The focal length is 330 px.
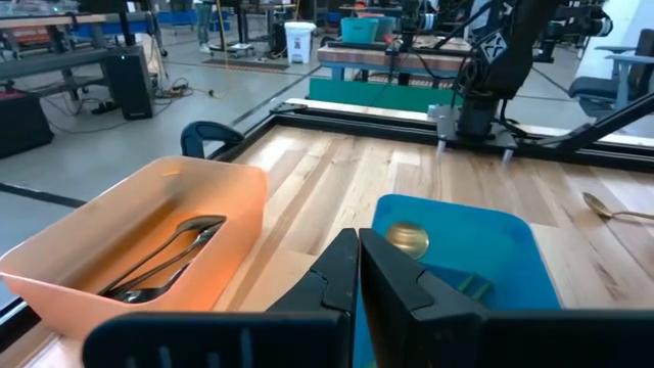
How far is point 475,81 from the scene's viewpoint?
0.525 metres

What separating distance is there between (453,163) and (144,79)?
11.199 feet

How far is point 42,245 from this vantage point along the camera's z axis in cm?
24.8

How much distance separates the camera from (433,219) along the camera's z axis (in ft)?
1.012

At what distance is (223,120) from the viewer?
3218 mm

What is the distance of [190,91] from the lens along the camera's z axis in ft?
13.033

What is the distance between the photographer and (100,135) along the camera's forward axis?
2.803m

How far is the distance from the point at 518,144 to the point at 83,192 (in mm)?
2361

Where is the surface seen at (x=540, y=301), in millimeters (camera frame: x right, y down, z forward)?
(144, 78, 223)

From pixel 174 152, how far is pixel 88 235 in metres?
2.515

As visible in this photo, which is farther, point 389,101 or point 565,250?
point 389,101

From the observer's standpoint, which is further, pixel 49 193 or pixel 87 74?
pixel 87 74

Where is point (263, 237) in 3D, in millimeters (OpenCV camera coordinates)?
(-71, 55, 357)

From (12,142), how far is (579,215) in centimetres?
334.0

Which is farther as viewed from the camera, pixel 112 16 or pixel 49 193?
pixel 112 16

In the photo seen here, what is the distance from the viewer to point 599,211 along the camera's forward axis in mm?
413

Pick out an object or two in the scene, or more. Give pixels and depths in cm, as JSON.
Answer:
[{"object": "teal bin", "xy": [491, 245], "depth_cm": 29.9}]

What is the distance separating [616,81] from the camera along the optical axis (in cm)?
236.6
